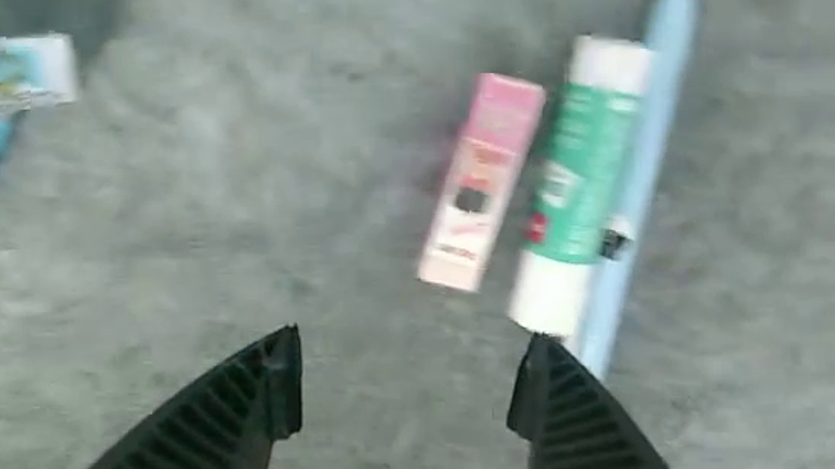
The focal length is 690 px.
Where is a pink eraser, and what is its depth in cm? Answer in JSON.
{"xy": [482, 180], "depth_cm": 18.8}
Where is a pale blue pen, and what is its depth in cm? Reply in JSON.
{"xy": [665, 29], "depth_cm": 18.8}
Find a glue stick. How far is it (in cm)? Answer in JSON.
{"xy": [581, 183], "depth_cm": 18.7}
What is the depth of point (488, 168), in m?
0.187
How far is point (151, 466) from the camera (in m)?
0.094
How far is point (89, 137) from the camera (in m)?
0.193
